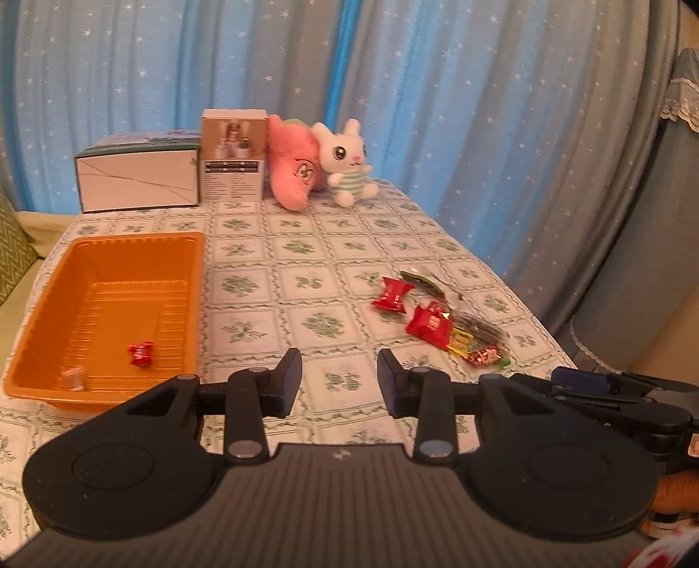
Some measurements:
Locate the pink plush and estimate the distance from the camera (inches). (x=295, y=172), 26.1 inches
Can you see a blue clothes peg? no
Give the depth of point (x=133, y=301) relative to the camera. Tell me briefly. About 15.1 inches.
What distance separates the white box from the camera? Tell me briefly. 21.2 inches, roughly.
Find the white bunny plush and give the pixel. (x=349, y=164)
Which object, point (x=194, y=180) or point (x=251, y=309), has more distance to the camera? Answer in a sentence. Point (x=194, y=180) lies farther out.
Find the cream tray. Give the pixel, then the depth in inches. I'd need a view that shows the cream tray, and this one doesn't.
